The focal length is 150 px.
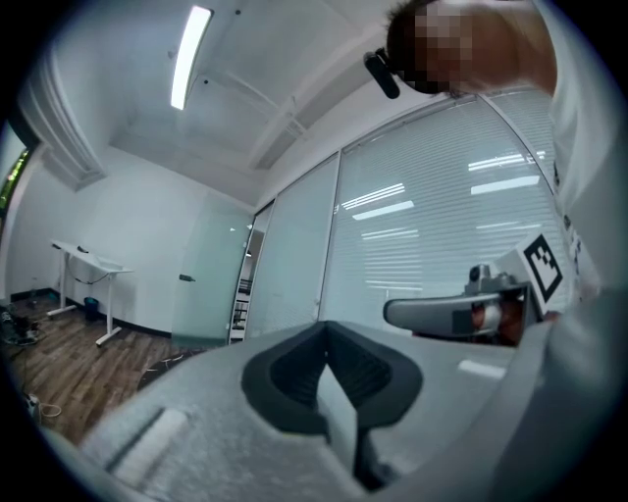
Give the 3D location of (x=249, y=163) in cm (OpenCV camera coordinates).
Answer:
(-133.8, -165.2, 245.8)

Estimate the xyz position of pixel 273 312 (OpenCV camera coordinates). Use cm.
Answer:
(-38.1, 52.2, 113.9)

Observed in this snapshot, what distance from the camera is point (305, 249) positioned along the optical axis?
3.477 feet

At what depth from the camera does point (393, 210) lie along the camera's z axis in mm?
669

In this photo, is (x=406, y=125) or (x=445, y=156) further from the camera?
(x=406, y=125)

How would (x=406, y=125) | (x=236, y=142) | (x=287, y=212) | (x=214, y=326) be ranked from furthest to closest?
(x=236, y=142) → (x=214, y=326) → (x=287, y=212) → (x=406, y=125)

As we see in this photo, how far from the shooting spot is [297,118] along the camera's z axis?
1674mm

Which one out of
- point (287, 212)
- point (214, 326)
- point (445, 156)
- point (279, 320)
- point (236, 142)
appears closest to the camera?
point (445, 156)

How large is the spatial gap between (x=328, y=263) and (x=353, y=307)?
29.7cm

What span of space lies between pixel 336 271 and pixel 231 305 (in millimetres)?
2157

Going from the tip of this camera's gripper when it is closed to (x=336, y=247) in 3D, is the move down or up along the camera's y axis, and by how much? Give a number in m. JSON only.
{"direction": "up", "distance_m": 0.063}

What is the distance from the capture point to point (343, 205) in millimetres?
916

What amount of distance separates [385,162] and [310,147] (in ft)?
3.772

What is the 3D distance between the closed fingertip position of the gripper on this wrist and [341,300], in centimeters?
66.4

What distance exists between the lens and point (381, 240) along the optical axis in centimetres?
67.6

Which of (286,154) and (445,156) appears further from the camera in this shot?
(286,154)

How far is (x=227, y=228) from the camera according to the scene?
214.0 cm

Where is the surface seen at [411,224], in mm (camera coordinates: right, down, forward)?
(408, -112, 592)

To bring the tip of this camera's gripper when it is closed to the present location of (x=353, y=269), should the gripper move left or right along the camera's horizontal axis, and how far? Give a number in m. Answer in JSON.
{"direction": "right", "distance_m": 0.166}

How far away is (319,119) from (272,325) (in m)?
2.547

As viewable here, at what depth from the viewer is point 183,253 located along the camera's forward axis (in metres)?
1.667

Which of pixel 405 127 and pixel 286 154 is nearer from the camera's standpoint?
pixel 405 127

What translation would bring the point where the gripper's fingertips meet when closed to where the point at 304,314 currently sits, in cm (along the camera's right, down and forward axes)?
(-10.0, 35.3, 76.6)

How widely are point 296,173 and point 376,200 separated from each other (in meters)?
1.173

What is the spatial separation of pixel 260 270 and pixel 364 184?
1312 mm

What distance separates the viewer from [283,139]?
2.077 metres

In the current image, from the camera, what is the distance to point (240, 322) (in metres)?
2.384
